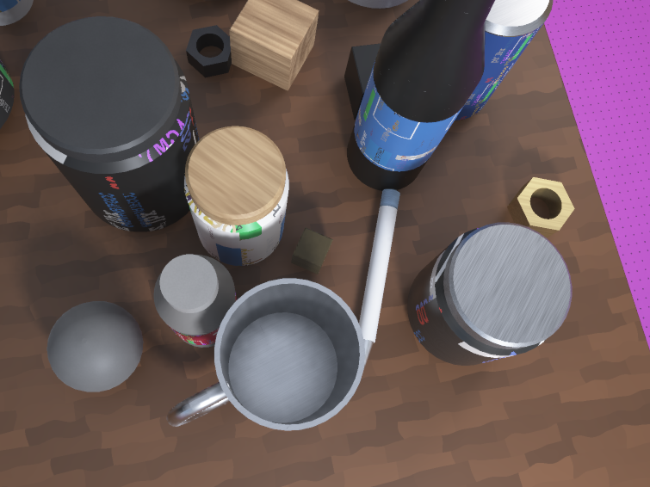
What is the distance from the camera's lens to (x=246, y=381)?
421 millimetres

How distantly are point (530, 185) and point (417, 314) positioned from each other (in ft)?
0.45

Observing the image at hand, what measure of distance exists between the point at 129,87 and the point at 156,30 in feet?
0.61

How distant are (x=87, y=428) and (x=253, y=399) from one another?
0.11m

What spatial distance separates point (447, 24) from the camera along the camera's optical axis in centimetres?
29.9

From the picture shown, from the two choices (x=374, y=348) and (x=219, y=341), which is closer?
(x=219, y=341)

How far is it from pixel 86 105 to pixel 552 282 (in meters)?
0.28

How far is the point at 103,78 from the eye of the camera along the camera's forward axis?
32.8 centimetres

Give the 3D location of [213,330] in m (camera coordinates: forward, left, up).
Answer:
(0.369, 0.066, -0.052)

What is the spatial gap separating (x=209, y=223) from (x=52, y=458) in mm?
189

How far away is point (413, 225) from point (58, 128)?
25.6 centimetres

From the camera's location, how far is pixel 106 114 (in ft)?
1.06

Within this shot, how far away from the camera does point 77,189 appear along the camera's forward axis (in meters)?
0.39

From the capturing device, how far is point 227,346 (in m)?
0.39

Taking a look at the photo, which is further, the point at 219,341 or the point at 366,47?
the point at 366,47

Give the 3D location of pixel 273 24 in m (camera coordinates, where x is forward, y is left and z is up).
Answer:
(0.450, 0.037, 0.158)

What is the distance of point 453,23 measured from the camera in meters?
0.30

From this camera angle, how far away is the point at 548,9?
0.39 m

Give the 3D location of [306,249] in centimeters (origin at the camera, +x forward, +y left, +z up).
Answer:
(42.9, 1.2, -0.4)

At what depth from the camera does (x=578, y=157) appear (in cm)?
49.8

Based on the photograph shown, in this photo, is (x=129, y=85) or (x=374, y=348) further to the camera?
(x=374, y=348)
